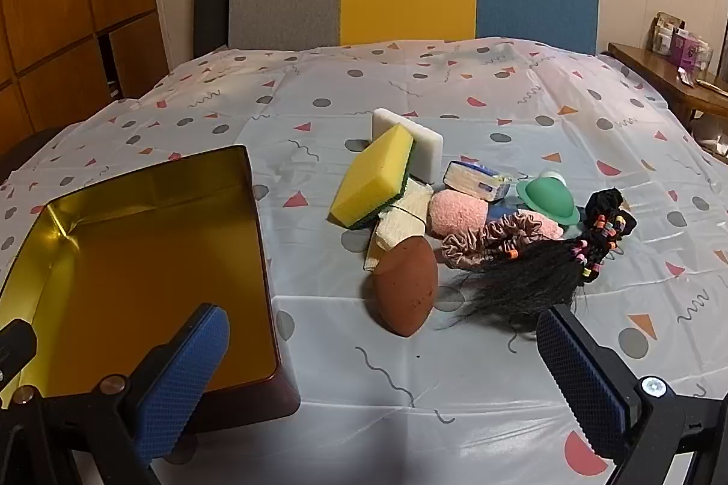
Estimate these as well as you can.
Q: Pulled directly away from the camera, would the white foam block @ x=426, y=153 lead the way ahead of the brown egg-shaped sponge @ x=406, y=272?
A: yes
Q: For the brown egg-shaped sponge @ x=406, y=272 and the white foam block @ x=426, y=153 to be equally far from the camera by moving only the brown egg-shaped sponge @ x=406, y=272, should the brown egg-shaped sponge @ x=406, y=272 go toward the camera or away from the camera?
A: away from the camera
